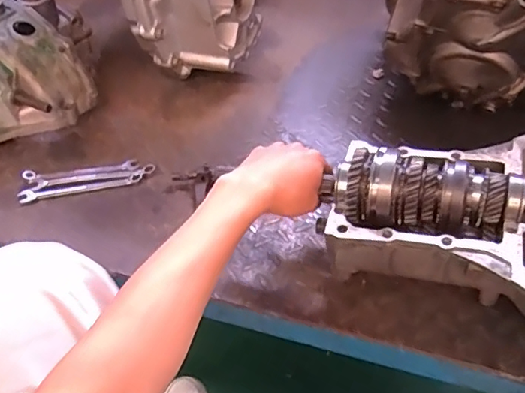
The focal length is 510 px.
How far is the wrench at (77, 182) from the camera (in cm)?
68.9
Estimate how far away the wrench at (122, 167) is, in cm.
71.2
